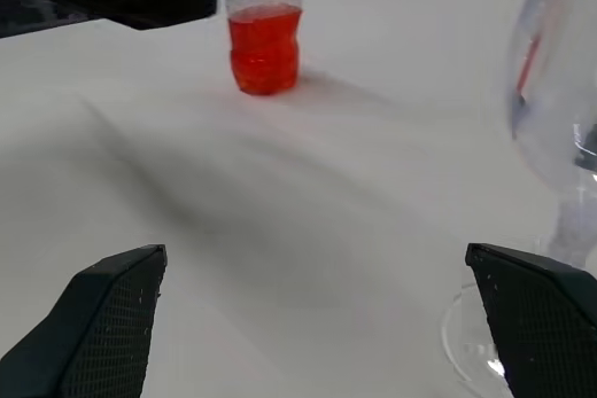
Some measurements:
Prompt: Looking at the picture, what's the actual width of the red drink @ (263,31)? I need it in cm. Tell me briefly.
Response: To grasp the red drink @ (263,31), the gripper must open about 5.8 cm.

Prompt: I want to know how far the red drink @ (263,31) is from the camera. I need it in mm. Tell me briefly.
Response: The red drink @ (263,31) appears at a camera distance of 373 mm.

